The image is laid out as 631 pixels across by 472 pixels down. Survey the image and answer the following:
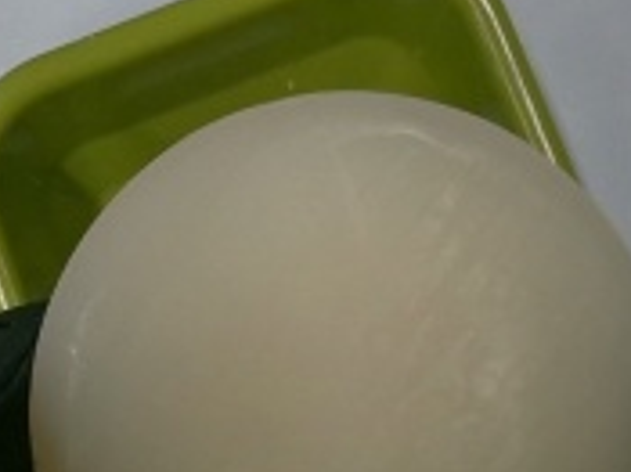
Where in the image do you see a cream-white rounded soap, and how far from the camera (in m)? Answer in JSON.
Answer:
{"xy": [355, 401], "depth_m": 0.069}

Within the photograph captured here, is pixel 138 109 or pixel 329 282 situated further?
pixel 138 109

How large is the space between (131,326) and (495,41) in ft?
0.261

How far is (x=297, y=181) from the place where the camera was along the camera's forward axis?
7.2 centimetres

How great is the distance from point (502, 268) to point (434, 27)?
0.236 feet

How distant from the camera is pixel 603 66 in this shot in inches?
6.47

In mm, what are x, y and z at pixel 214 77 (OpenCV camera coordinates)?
(-18, -28, 139)

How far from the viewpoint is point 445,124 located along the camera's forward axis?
2.96 inches

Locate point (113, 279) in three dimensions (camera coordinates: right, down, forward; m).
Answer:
(-0.019, 0.004, 0.073)

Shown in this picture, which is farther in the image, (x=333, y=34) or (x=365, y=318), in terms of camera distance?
(x=333, y=34)

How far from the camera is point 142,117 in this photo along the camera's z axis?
14.1 centimetres

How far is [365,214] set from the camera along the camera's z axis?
71 millimetres

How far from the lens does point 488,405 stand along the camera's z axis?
2.76 inches

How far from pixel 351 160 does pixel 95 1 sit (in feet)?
0.372

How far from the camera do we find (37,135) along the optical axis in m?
0.129

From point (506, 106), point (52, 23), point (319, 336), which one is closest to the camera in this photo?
point (319, 336)

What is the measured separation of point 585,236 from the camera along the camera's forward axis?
77mm

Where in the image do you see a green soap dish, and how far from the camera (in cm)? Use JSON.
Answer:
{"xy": [210, 59], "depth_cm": 13.3}
